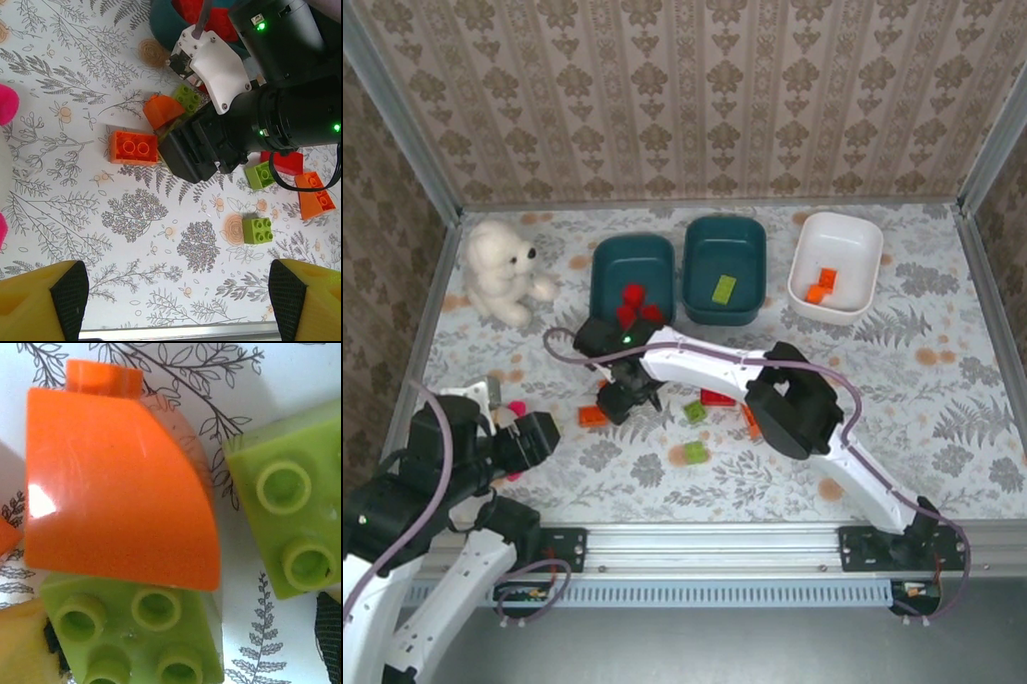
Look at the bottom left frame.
For the TCP to reach the curved orange brick at pixel (118,503), what translation is needed in the TCP frame?
=> 1.3 centimeters to the left, 4.4 centimeters up and 2.2 centimeters back
whats the distance to the green brick at pixel (137,633) from the gripper fingers
=> 2.4 centimeters
